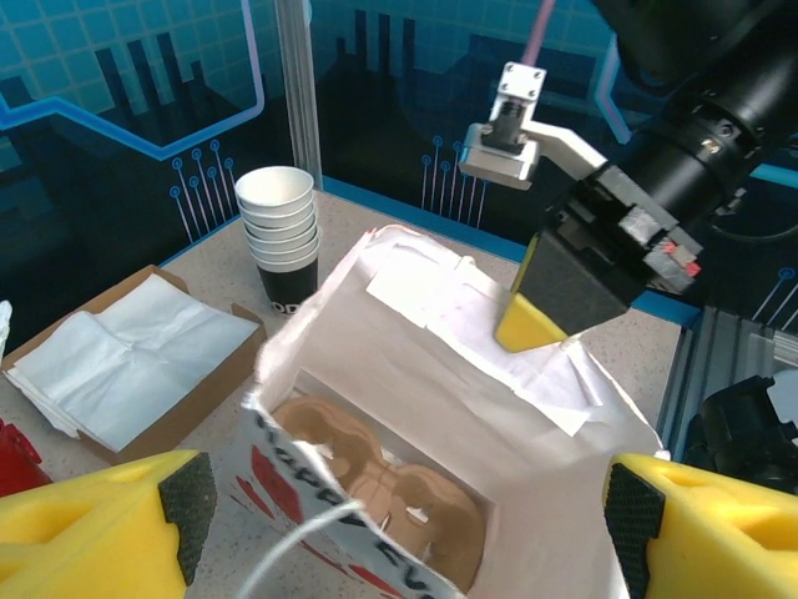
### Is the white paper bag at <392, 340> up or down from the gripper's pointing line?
Down.

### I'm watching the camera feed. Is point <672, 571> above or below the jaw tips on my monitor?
Below.

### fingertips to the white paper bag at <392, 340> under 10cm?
No.

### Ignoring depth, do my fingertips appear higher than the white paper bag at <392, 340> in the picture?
No.

